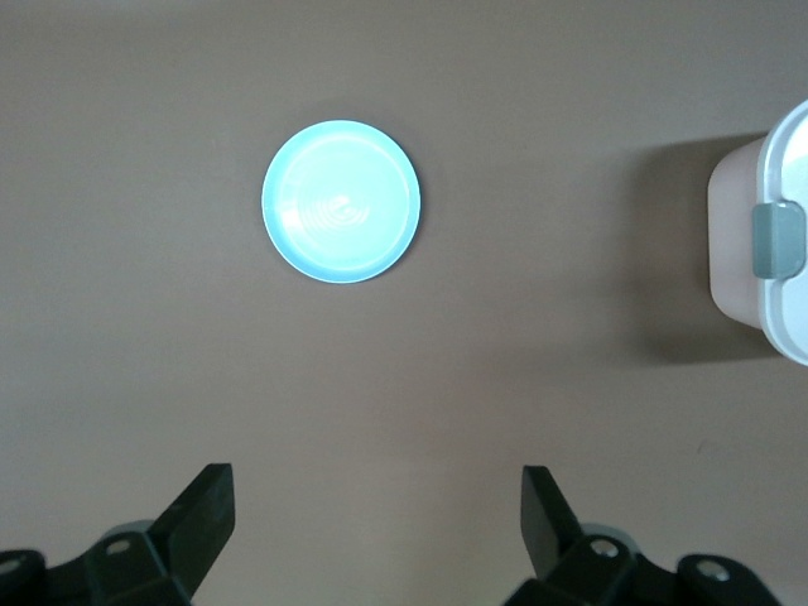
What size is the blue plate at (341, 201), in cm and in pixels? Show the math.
Real size ≈ 18.6 cm
Edges: (341, 120), (341, 282)
Size in pixels = 282 − 120 = 162 px
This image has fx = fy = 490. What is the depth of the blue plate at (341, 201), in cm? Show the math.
Distance = focal length × real size ÷ size in pixels = 490 × 18.6 ÷ 162 = 56.3 cm
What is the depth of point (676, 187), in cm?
55.8
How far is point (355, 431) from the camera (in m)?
0.618
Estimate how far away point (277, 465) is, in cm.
63.0
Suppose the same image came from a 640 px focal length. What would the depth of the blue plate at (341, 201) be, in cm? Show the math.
Distance = focal length × real size ÷ size in pixels = 640 × 18.6 ÷ 162 = 73.5 cm
